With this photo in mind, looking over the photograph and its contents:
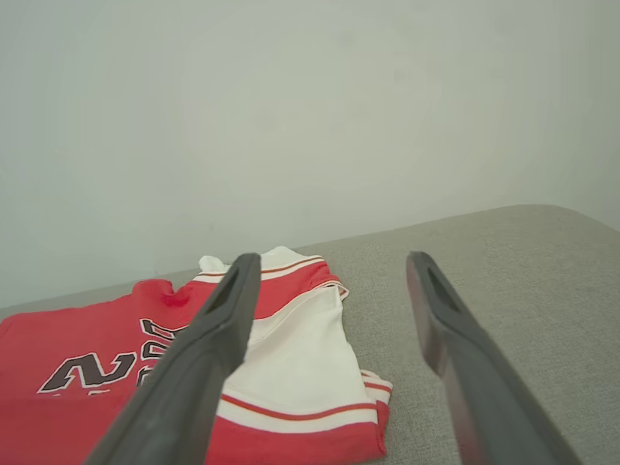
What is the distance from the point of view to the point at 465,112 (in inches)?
23.69

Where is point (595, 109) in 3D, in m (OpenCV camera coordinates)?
(0.508, -0.220, 0.598)

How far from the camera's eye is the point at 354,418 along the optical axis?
22.4cm

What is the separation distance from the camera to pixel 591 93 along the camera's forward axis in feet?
1.930

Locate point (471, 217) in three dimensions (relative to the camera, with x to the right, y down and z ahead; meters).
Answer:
(0.224, -0.020, 0.493)

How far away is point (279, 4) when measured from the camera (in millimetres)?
547

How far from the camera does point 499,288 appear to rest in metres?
0.330

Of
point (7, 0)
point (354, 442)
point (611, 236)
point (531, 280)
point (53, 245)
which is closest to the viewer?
point (354, 442)

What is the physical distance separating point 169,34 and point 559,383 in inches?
25.42

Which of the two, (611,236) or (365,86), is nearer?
(611,236)

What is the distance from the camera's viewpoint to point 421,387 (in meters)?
0.252

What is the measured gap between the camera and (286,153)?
24.76 inches

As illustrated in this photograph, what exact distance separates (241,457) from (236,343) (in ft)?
0.580

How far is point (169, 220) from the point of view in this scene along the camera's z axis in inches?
26.56

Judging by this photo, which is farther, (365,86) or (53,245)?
(53,245)

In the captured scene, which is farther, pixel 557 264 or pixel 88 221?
pixel 88 221

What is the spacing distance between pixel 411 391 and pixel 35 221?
27.78 inches

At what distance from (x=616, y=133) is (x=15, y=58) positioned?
3.346 feet

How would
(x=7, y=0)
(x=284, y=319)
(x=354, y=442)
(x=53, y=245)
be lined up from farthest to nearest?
(x=53, y=245) > (x=7, y=0) > (x=284, y=319) > (x=354, y=442)

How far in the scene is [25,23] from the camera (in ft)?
1.833

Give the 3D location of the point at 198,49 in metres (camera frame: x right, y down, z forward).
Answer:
(-0.172, -0.281, 0.572)

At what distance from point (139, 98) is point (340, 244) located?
1.311 feet

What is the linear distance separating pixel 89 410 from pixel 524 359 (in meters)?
0.319
